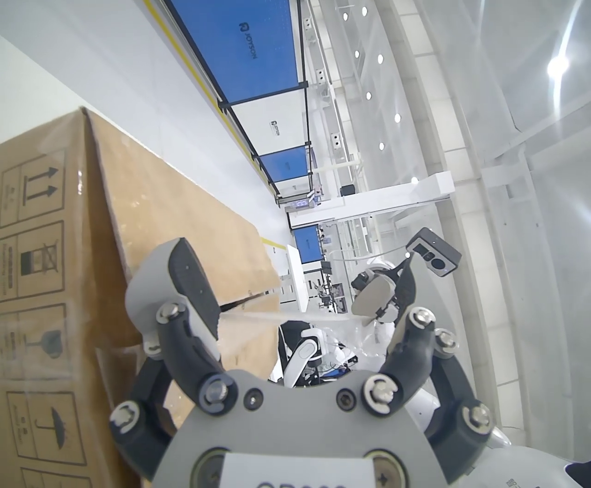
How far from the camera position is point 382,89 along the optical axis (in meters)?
7.558

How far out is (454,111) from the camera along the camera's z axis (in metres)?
6.501

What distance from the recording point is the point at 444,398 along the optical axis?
0.228 ft

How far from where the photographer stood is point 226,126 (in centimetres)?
299.8

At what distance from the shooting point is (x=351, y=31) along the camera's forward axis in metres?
7.382

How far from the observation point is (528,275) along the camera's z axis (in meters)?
4.572

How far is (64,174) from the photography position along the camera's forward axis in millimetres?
98

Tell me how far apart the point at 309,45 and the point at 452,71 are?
4484 mm

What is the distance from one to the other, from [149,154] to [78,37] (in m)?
1.525

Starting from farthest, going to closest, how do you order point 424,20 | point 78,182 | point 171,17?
point 424,20, point 171,17, point 78,182

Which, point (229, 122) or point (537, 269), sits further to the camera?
point (537, 269)

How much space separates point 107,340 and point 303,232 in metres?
7.521

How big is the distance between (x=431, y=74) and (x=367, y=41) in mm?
2573

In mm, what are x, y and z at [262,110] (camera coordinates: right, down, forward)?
(-535, -1893, 3055)

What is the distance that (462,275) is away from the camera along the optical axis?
6164mm

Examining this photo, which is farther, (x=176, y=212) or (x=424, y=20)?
(x=424, y=20)

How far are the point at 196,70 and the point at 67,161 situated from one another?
2.907 meters

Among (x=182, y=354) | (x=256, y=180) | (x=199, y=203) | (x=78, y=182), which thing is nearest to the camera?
(x=182, y=354)

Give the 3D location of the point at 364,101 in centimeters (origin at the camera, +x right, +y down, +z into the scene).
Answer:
(236.9, -528.8, 801.2)

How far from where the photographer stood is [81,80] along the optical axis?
925mm

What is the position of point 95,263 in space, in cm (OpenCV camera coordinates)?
(-9.6, 0.9, 9.8)

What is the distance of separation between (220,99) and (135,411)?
3.452 metres
